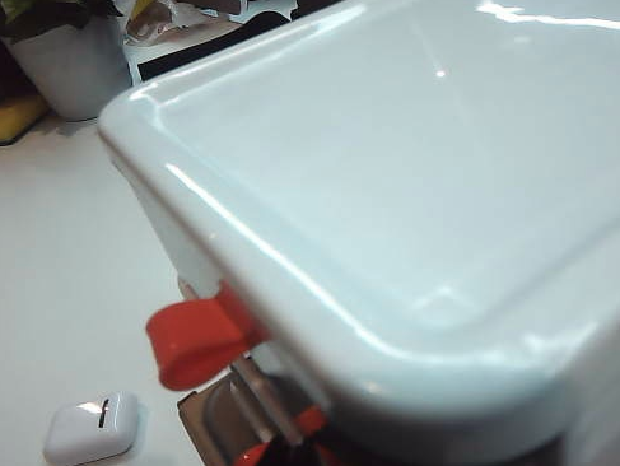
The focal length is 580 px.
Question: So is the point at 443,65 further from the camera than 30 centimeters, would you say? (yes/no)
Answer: no

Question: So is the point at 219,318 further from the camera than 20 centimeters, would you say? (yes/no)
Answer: no

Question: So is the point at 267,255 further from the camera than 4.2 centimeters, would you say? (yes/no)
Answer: yes

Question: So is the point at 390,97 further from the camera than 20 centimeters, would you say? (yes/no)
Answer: no

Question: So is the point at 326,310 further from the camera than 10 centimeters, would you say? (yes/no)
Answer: no

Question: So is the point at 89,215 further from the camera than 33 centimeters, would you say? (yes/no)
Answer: yes

